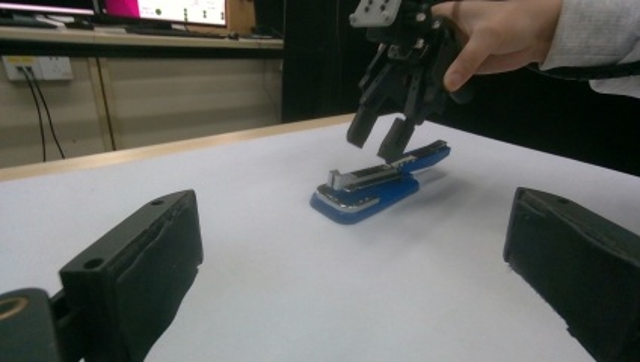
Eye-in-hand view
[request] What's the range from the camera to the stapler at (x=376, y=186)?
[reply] Maybe 34.4 cm.
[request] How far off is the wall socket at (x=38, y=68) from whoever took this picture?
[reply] Estimated at 113.5 cm.
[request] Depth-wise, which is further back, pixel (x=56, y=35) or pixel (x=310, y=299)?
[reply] The farther one is pixel (x=56, y=35).
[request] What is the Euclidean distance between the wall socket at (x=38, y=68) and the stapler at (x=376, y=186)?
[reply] Close to 136.9 cm.
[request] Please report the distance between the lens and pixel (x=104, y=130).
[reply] It's roughly 133.4 cm from the lens.
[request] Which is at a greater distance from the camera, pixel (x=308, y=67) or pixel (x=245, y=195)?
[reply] That would be pixel (x=308, y=67).
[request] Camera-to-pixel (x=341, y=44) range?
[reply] That's 129.4 cm.
